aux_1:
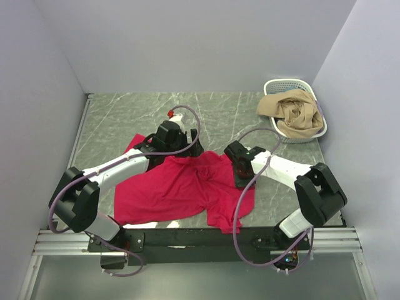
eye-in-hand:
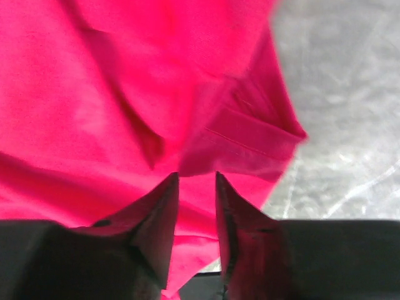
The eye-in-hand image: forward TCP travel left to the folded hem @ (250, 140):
1 centimetre
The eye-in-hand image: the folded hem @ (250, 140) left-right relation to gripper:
Right
